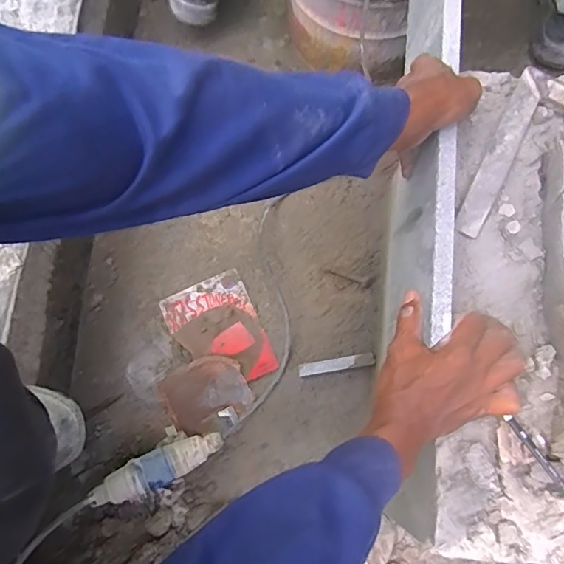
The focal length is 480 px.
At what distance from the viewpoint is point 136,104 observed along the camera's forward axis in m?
0.244

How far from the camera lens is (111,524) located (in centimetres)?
70.4

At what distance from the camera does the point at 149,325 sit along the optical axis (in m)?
0.804

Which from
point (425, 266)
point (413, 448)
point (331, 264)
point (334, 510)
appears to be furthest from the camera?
point (331, 264)

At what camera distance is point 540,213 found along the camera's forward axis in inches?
20.28

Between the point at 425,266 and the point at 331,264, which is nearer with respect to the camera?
the point at 425,266

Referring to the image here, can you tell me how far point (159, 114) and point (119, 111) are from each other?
24 mm

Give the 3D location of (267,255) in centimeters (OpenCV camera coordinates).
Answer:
(-2.5, -4.5, 83.6)

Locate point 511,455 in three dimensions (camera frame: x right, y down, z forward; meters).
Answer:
(0.207, 0.157, 0.437)

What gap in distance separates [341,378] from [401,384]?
382 mm

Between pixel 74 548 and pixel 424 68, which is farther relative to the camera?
pixel 74 548

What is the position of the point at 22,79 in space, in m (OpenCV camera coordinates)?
(-0.107, -0.084, 0.199)

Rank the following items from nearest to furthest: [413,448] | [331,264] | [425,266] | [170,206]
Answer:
[170,206] → [413,448] → [425,266] → [331,264]

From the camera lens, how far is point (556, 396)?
441 mm

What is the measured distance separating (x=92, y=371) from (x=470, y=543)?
0.593 metres

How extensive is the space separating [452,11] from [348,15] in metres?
0.292

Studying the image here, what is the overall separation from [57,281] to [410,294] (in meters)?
0.535

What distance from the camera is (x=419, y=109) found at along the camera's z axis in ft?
1.353

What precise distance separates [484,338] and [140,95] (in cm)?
34.3

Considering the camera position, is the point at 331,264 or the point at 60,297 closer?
the point at 60,297

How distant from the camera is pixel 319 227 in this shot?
0.862 meters

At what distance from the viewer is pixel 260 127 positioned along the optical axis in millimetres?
305

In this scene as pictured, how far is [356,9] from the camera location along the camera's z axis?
0.742 meters
